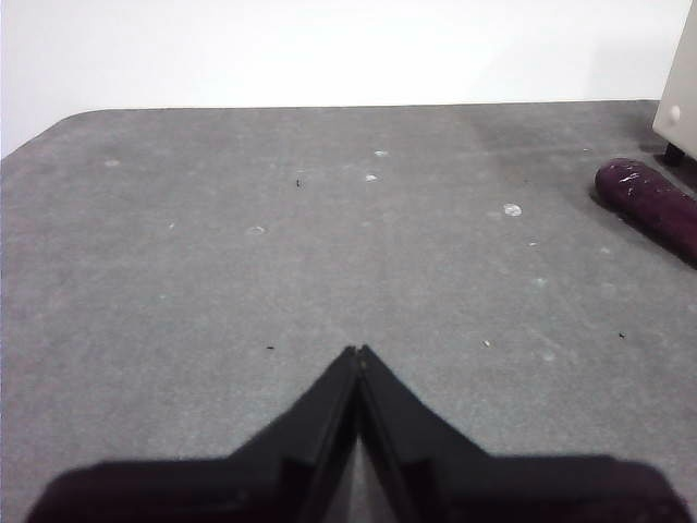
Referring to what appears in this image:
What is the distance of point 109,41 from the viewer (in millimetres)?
682

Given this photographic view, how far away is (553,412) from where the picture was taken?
265mm

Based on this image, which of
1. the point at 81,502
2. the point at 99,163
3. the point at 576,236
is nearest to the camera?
the point at 81,502

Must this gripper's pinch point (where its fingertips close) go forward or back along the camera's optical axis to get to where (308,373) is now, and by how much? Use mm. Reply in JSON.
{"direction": "forward", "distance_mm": 166}

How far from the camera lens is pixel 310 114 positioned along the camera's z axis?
2.312ft

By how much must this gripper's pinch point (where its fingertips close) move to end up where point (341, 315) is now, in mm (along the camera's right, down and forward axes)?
(-11, 6, 210)

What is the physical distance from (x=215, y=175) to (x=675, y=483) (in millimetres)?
463

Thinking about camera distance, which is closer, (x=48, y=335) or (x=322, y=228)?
(x=48, y=335)

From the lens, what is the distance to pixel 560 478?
0.053 metres

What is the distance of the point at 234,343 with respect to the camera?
1.014 ft

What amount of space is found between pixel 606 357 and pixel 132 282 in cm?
32.3

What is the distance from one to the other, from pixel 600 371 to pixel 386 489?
24.5 centimetres

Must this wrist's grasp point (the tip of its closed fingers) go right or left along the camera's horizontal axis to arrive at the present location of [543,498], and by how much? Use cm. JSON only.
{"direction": "right", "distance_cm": 1.8}

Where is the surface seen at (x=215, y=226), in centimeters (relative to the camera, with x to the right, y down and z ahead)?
(-12.4, -3.2, 43.3)

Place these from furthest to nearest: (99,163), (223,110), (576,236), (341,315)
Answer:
(223,110) > (99,163) > (576,236) > (341,315)

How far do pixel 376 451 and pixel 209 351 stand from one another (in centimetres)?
22.9

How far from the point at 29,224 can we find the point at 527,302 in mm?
420

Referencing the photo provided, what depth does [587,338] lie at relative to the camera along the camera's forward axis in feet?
1.026

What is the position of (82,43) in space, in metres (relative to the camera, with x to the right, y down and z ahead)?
(-0.377, -0.302, 0.681)

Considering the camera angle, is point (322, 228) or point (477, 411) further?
point (322, 228)

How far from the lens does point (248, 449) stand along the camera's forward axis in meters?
0.081

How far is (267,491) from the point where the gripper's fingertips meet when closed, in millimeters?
71

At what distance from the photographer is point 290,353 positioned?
0.303 meters

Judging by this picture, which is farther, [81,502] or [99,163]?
[99,163]

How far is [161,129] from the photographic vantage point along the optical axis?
653 millimetres

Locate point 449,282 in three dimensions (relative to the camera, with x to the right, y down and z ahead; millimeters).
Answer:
(68, 15, 364)

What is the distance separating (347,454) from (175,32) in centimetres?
71.9
